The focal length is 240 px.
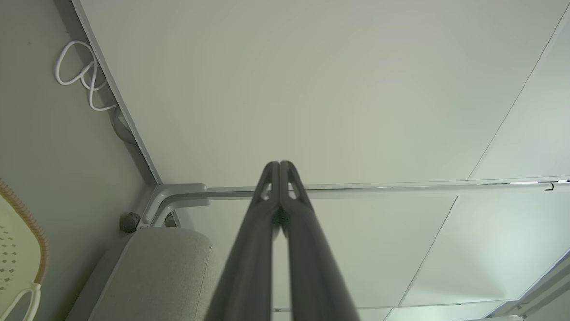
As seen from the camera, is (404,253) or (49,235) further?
(404,253)

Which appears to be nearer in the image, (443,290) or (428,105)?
(428,105)

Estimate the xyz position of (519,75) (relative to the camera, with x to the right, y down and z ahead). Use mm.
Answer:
(665, -239, 624)

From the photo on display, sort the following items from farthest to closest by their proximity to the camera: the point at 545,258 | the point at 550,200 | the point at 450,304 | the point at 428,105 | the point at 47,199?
the point at 450,304 > the point at 545,258 > the point at 550,200 > the point at 428,105 > the point at 47,199

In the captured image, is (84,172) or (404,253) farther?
(404,253)

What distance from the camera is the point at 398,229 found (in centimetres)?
106.2

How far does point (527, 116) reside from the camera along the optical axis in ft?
2.315

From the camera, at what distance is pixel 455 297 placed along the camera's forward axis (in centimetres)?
153.3

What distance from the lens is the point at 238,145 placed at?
783 mm

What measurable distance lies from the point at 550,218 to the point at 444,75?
994 millimetres

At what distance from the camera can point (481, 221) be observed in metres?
1.018

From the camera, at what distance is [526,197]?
3.031 ft

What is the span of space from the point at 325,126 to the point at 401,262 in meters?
0.953

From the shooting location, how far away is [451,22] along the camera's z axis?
1.792ft

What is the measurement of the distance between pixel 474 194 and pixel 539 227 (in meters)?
0.505

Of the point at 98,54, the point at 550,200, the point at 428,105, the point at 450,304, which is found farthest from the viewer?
the point at 450,304

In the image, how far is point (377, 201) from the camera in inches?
37.33

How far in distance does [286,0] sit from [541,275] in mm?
2088

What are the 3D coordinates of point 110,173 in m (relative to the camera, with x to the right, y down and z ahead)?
(-0.543, 0.041, 0.729)

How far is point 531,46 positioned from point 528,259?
128.1 cm

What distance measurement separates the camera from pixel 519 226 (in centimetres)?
104.5

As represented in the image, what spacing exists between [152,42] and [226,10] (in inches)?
8.25

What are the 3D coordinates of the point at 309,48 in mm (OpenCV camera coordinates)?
(65, -286, 592)
